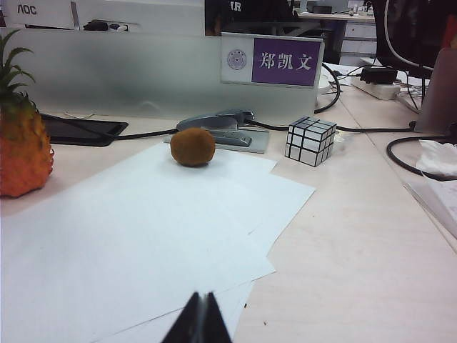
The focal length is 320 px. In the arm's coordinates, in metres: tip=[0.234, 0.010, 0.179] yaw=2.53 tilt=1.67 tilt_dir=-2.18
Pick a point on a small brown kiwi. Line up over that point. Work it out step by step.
Small brown kiwi: pixel (193, 148)
Spot straight below the gripper: below the picture
Error right in the picture ≈ -0.053 m
Error up in the picture ≈ 0.377 m
Picture right, in the arm's axes = (cos(yaw), sin(yaw)) = (cos(2.53), sin(2.53)) = (-0.819, 0.574)
Picture up, in the arm's axes = (-sin(yaw), cos(yaw)) = (-0.574, -0.819)
Move = error right * picture right + error up * picture up = -0.053 * (-0.819, 0.574) + 0.377 * (-0.574, -0.819) = (-0.173, -0.339) m
Goal = tip + move = (0.234, 0.010) + (-0.173, -0.339) = (0.061, -0.329) m
Distance to move = sqrt((-0.173)^2 + (-0.339)^2) = 0.381 m
Already lined up (within 0.02 m)? 0.381 >= 0.02, so no
